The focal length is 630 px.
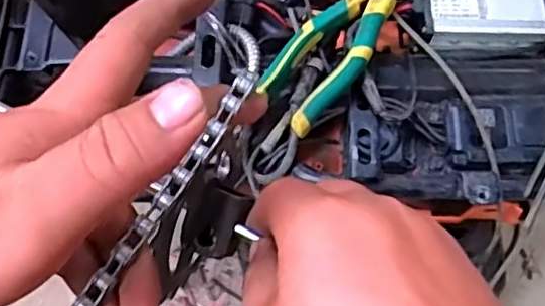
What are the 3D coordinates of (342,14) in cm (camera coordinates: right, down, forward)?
(5.6, -11.1, 50.5)

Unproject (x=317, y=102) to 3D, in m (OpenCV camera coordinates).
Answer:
(0.033, -0.037, 0.465)

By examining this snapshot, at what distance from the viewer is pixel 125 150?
17.6 cm

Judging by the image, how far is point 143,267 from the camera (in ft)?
0.822

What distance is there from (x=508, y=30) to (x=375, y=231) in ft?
1.167

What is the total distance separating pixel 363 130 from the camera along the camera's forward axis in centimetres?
48.8

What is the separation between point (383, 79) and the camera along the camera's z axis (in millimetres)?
531

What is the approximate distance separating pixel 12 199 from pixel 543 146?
40.7 centimetres

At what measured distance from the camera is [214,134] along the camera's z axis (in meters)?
0.267

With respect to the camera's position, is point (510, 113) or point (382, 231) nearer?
point (382, 231)

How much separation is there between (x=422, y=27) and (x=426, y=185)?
0.434 feet

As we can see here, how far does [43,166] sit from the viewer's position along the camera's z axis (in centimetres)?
17.9

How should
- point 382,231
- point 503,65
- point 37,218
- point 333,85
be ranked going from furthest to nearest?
point 503,65 > point 333,85 > point 382,231 > point 37,218

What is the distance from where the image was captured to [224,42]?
518mm

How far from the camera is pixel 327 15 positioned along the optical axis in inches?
19.81

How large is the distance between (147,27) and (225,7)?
30.9 centimetres

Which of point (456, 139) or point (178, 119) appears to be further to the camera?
point (456, 139)

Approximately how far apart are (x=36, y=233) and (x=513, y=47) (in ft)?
1.504

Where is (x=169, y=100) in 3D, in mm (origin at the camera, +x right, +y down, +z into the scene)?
(-30, -15, 183)

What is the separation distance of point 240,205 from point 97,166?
123 mm

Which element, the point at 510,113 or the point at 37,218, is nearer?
the point at 37,218

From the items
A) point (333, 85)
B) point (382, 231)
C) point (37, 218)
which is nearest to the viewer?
point (37, 218)

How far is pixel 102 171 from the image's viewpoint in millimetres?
175
